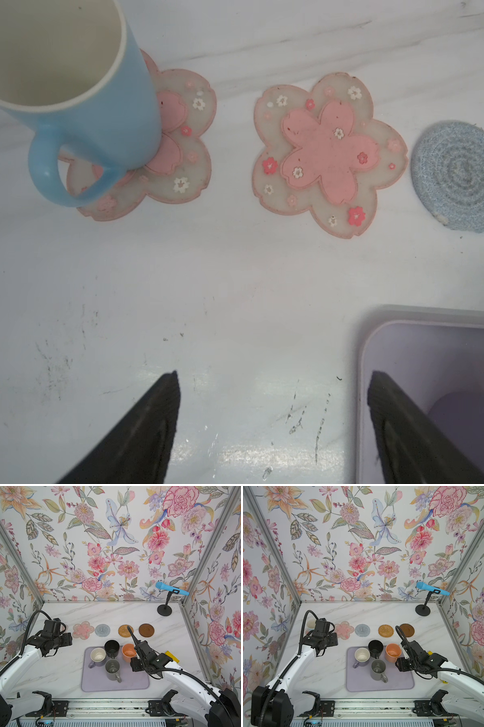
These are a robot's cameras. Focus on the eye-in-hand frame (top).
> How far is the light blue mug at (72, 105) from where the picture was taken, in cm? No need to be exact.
about 14 centimetres
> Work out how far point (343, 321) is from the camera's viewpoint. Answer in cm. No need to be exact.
about 23 centimetres
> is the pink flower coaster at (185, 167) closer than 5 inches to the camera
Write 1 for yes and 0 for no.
0
